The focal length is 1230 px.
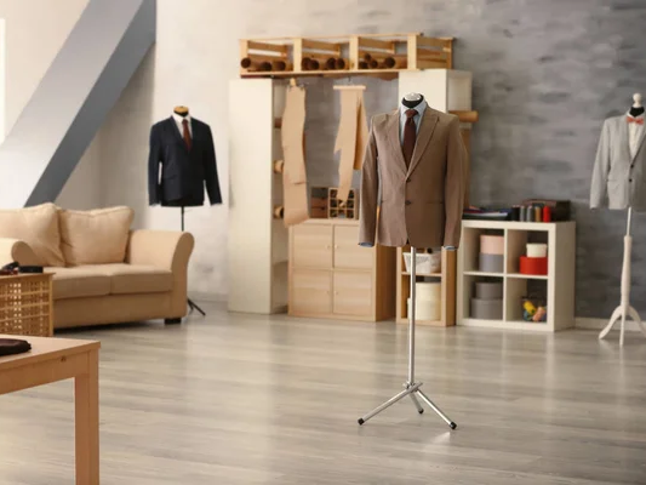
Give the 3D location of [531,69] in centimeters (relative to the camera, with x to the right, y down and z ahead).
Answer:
(159, -132, 935)

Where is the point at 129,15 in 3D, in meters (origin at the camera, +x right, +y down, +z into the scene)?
(-1.69, -1.98, 10.66)

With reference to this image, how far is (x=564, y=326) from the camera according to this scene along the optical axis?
359 inches

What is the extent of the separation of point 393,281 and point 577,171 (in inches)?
66.6

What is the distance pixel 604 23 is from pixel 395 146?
3.96m

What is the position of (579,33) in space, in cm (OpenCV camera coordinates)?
(191, -156, 915)

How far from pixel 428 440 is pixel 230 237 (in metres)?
4.96

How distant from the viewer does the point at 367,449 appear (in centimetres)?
521

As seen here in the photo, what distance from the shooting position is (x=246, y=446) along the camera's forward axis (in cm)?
523

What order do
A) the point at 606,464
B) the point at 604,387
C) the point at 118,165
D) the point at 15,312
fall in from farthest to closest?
1. the point at 118,165
2. the point at 15,312
3. the point at 604,387
4. the point at 606,464

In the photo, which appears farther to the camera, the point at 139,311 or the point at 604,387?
the point at 139,311

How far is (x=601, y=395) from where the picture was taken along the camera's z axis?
6455 millimetres

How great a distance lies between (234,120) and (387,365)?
328cm

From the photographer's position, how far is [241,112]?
9.94 metres

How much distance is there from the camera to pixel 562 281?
9036 millimetres

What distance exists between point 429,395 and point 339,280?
10.8ft

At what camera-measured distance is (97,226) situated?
943 centimetres

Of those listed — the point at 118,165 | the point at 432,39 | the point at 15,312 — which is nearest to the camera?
the point at 15,312

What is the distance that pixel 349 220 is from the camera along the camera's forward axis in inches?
378

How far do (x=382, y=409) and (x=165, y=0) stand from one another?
621 centimetres

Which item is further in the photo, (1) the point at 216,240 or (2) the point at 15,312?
(1) the point at 216,240

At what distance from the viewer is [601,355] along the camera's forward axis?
7868mm
